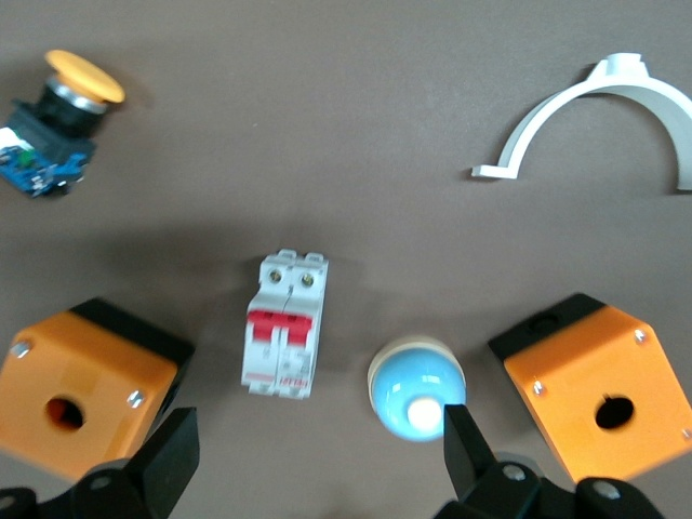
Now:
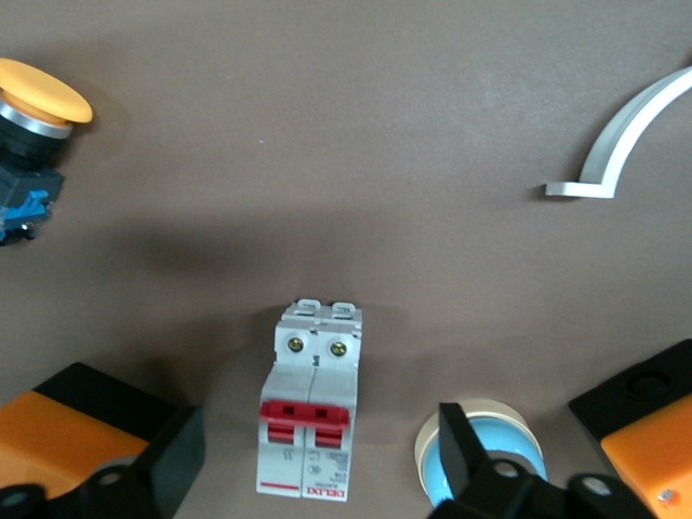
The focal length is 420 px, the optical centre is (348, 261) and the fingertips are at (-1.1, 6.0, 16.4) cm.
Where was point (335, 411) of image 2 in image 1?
[302, 318]
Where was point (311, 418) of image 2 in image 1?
[285, 322]
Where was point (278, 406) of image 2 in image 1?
[260, 312]
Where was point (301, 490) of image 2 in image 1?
[275, 379]
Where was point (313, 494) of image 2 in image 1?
[284, 384]
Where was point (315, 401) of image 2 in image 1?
[288, 311]
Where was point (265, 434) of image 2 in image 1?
[250, 335]
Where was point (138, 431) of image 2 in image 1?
[148, 345]
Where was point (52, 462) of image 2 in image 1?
[87, 356]
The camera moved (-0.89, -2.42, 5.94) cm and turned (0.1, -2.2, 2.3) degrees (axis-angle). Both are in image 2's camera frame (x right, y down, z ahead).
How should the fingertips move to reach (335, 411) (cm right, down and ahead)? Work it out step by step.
Same point in image 1: (302, 318)
Lens distortion: small
Corrected for the turn = (302, 318) rotated by (-0.1, 2.2, -2.3) degrees = (321, 320)
Disparity in y = 320 - 411 = -91 px
Pixels from centre = 320 - 261 = 59 px
Depth = (focal length * move down - pixels from centre * move ahead) / disparity = (420 * (-2.42) - 59 * 5.94) / (-91) = (-1016.4 - 350.46) / (-91) = -1366.86 / (-91) = 15.0 cm
Right of the camera = (x - centre x) * depth / focal length = (335 - 348) * 15.0 / 420 = -0.5 cm
Down from the camera = (y - centre y) * depth / focal length = (411 - 261) * 15.0 / 420 = 5.4 cm
Offset = (right, down, depth) - fingertips = (-0.5, 5.4, 15.0) - (-1.1, 6.0, 16.4) = (0.6, -0.6, -1.4) cm
Between the fingers? yes
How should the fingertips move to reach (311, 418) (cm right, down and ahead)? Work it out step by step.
Same point in image 1: (285, 322)
Lens distortion: small
Corrected for the turn = (285, 322) rotated by (-0.1, 2.2, -2.3) degrees = (304, 325)
Disparity in y = 325 - 418 = -93 px
Pixels from centre = 325 - 261 = 64 px
Depth = (focal length * move down - pixels from centre * move ahead) / disparity = (420 * (-2.42) - 64 * 5.94) / (-93) = (-1016.4 - 380.16) / (-93) = -1396.56 / (-93) = 15.0 cm
Right of the camera = (x - centre x) * depth / focal length = (311 - 348) * 15.0 / 420 = -1.3 cm
Down from the camera = (y - centre y) * depth / focal length = (418 - 261) * 15.0 / 420 = 5.6 cm
Offset = (right, down, depth) - fingertips = (-1.3, 5.6, 15.0) - (-1.1, 6.0, 16.4) = (-0.2, -0.4, -1.4) cm
Between the fingers? yes
